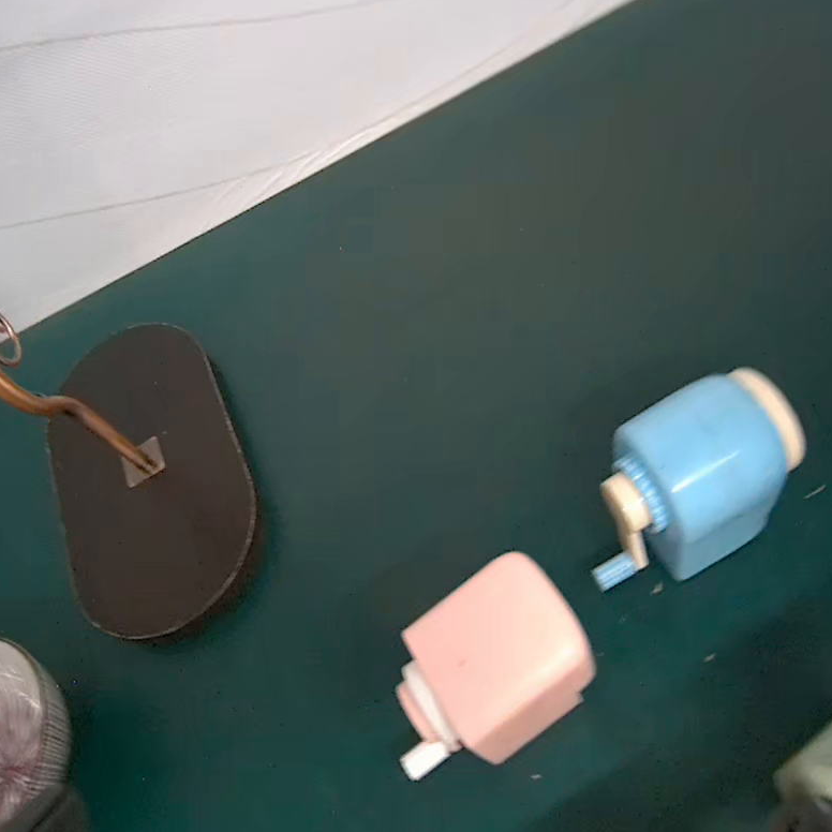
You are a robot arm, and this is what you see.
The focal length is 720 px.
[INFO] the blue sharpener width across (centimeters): 9
